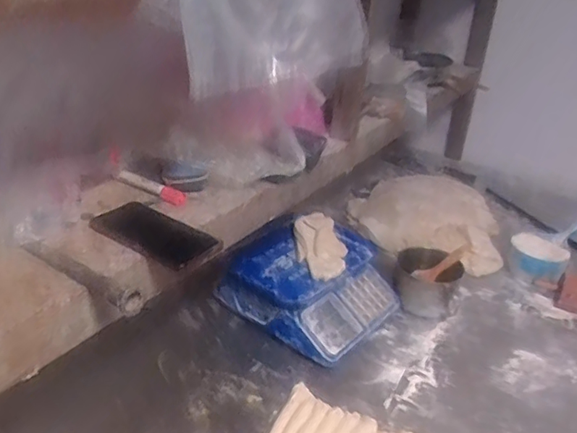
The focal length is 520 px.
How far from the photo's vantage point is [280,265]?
1.077 metres

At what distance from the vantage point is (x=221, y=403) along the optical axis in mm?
877

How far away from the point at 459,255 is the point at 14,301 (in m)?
0.943

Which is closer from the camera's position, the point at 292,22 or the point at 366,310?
the point at 292,22

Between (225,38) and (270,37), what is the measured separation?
0.084 metres

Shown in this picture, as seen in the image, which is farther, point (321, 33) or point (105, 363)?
point (105, 363)

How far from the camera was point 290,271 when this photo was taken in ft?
3.514

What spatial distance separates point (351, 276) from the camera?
1.096 metres

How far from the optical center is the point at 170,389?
897 mm

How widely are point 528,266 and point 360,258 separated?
17.61 inches

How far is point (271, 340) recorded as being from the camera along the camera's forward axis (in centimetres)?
101.6

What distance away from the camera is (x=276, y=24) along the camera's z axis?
65.1 centimetres

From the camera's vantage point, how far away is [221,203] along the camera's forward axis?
771mm

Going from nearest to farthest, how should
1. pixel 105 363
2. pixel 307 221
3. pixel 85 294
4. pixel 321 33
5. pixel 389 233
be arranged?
pixel 85 294 → pixel 321 33 → pixel 105 363 → pixel 307 221 → pixel 389 233

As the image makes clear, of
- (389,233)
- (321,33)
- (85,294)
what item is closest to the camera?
(85,294)

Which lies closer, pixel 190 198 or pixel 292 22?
pixel 292 22

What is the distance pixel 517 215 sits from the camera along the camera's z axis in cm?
163.4

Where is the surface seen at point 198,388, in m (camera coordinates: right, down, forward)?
(-0.155, 0.295, 0.900)

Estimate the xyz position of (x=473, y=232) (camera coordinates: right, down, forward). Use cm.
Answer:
(50.3, 4.4, 142.8)

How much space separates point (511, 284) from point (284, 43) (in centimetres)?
90.5

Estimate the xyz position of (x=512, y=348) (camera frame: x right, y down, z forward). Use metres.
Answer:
(0.457, 0.270, 1.069)

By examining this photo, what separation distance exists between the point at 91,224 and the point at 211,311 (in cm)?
46.9

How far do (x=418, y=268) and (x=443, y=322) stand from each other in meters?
0.138
